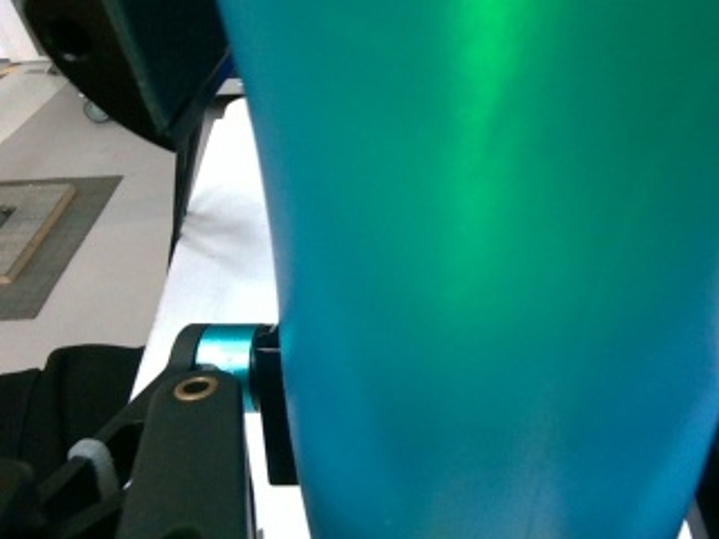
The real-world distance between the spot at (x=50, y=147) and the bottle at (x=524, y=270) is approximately 206.6 cm.
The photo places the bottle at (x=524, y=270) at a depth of 4.2 cm.
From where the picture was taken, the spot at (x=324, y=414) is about 6.2 cm away.
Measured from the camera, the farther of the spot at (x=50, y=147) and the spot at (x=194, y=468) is the spot at (x=50, y=147).
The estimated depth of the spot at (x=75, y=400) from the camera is 32.5 cm.
